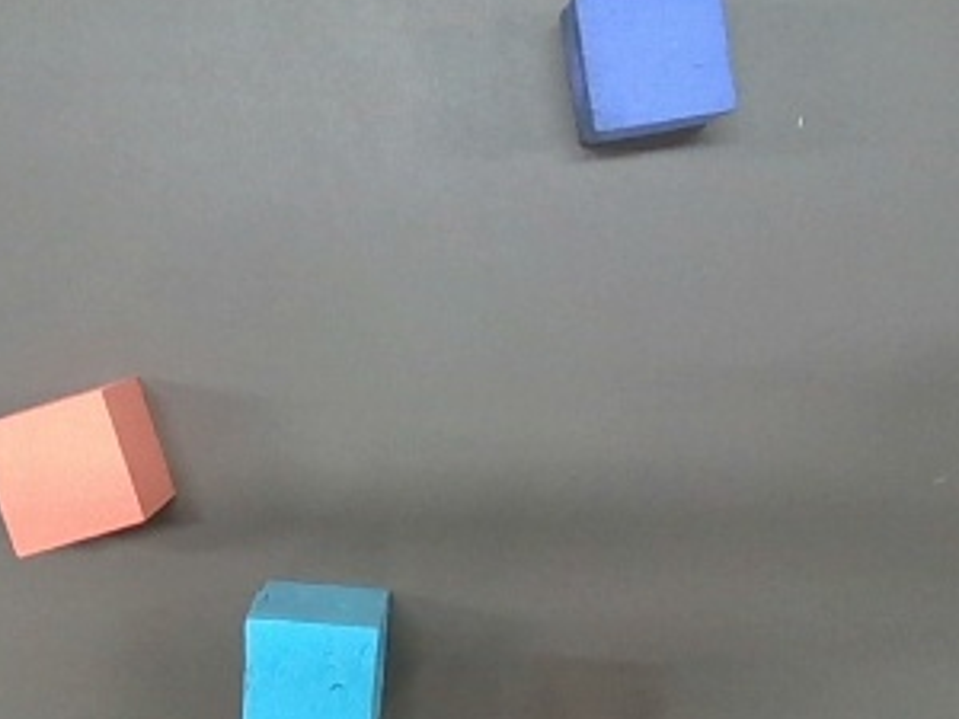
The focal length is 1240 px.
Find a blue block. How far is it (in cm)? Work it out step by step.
Location: (314, 637)
Edges: (247, 663), (381, 673)
Span in the image = √((381 - 247)² + (673 - 663)²) = 134 px
Actual span ≈ 5.8 cm
Depth = focal length × actual span / span in the image = 1240 × 5.8 / 134 = 53.7 cm
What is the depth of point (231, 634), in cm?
60.2
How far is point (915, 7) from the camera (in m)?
0.550
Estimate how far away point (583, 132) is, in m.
0.556
